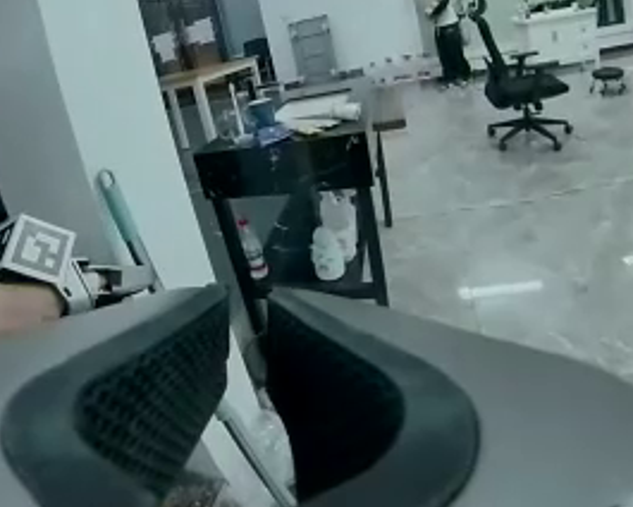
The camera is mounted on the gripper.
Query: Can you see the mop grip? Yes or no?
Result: Yes
